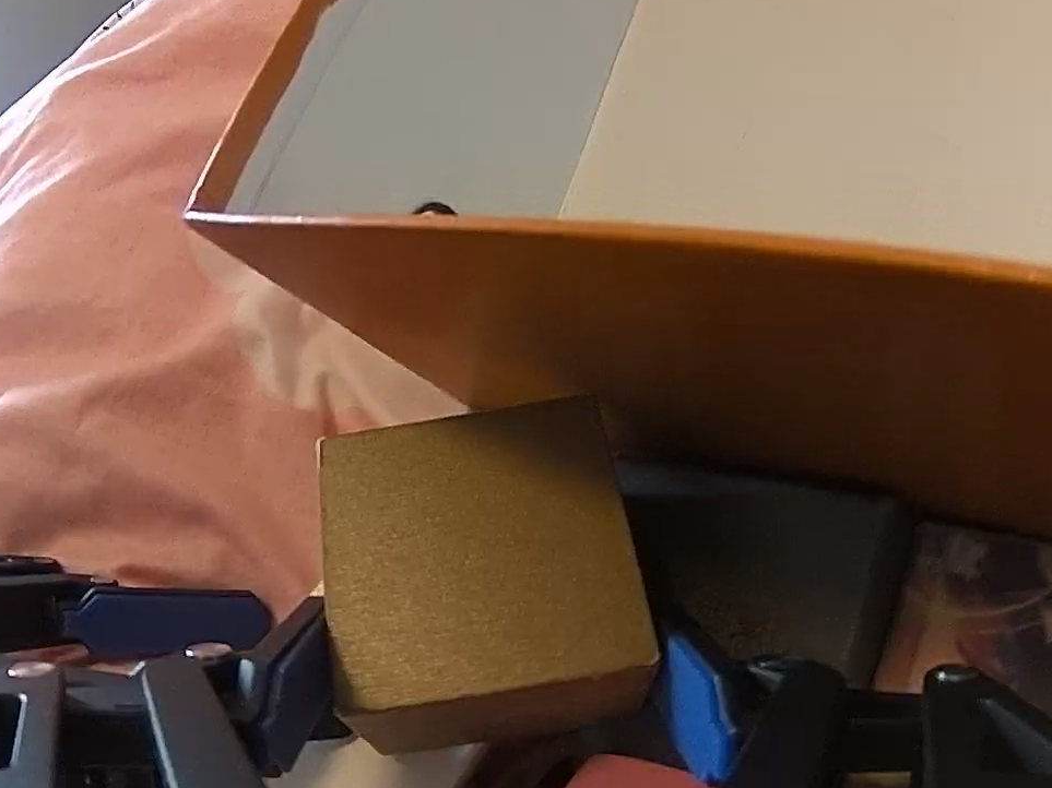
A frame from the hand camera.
grip width for the gold box at pixel x=479, y=563	5.2cm
distance from camera to the gold box at pixel x=479, y=563	13.4cm
